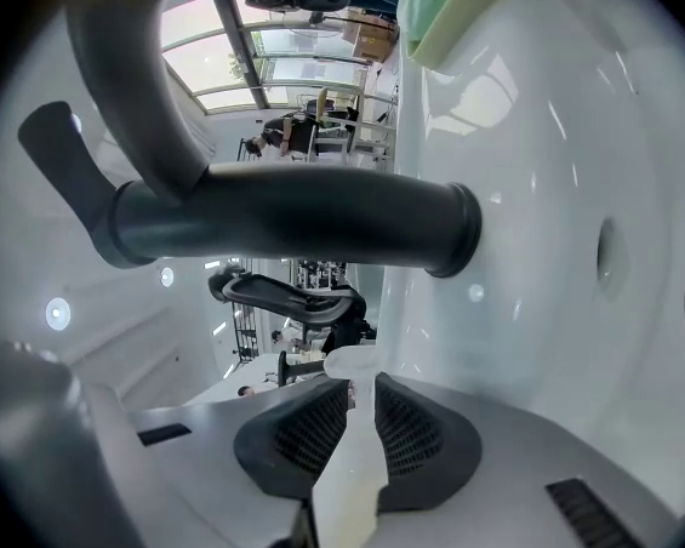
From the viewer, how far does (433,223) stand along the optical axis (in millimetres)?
69

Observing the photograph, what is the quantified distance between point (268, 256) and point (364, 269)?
2399 millimetres

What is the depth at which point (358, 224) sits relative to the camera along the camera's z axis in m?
0.07

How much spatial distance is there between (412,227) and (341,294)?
0.92 metres

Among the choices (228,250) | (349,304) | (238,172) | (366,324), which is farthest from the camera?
(366,324)

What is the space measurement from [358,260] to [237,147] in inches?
286.93

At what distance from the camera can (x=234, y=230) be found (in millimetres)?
69

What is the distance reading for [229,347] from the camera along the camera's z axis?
245.49 inches

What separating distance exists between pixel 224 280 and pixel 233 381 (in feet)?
10.71

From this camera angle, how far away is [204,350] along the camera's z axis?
5349mm

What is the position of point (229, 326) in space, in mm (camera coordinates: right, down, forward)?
(-4368, 1960, 6402)

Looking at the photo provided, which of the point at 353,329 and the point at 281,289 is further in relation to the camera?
the point at 281,289

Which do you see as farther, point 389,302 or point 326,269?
point 326,269

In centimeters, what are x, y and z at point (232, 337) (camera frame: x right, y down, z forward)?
(-432.4, 239.7, 641.2)

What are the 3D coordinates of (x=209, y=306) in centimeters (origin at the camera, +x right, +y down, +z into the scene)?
(-476.1, 107.2, 580.0)

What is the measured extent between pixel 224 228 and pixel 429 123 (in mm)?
142

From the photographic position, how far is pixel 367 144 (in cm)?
158.0

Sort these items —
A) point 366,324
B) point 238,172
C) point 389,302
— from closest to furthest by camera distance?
point 238,172, point 389,302, point 366,324

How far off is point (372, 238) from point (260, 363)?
4591 millimetres

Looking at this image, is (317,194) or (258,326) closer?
(317,194)

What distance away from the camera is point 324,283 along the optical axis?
242.21 inches

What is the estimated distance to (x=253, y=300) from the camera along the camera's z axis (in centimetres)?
79.5

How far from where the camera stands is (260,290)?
94.3cm
